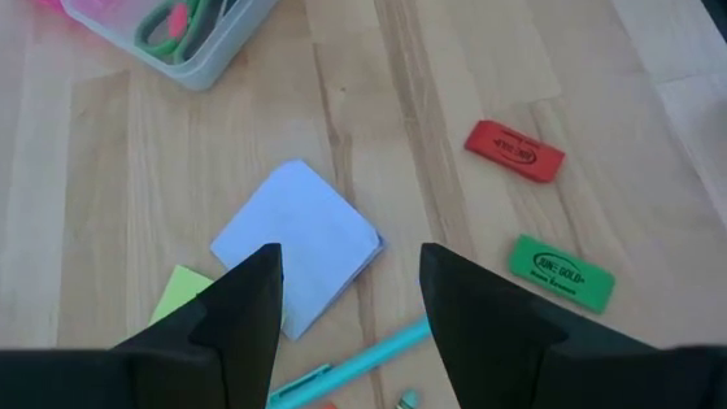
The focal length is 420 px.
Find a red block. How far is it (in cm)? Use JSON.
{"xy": [529, 156], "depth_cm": 22.9}
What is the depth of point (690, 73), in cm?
23.3
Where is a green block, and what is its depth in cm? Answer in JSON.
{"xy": [549, 266], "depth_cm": 21.0}
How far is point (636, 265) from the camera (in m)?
0.208
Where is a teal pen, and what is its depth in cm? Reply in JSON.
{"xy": [330, 377], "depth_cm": 21.4}
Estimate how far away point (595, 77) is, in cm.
24.3
